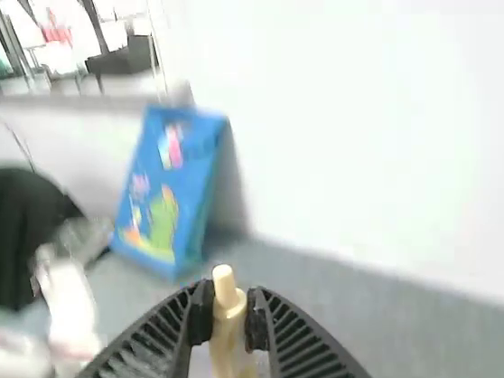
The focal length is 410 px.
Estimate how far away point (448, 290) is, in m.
0.542
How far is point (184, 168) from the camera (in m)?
0.683
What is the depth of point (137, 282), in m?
0.686
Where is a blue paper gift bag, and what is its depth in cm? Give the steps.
Location: (166, 198)
Endpoints: (152, 269), (184, 108)
Size in the image = √((184 − 152)² + (269 − 108)²) = 164 px
True size ≈ 28.1 cm
Depth = focal length × true size ÷ size in the image = 410 × 28.1 ÷ 164 = 70.2 cm
